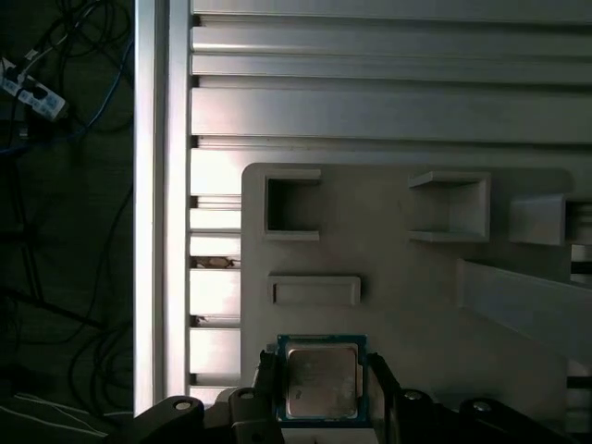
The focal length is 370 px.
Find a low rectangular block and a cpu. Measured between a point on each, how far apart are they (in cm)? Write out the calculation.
Low rectangular block: pixel (314, 289), depth ≈ 22.7 cm
Cpu: pixel (322, 385), depth ≈ 14.9 cm
Offset in the image plane ≈ 2.5 cm
Depth offset = 22.7 - 14.9 = 7.8 cm
Total distance = sqrt(offset in the image plane^2 + depth offset^2) = sqrt(2.5^2 + 7.8^2) = 8.2 cm
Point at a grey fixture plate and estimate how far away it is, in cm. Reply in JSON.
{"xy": [417, 304], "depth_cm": 23.8}
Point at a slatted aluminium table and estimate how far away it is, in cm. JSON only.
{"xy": [370, 111], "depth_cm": 24.1}
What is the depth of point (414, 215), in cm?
23.6
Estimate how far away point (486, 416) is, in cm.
9.8
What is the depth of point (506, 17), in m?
0.24
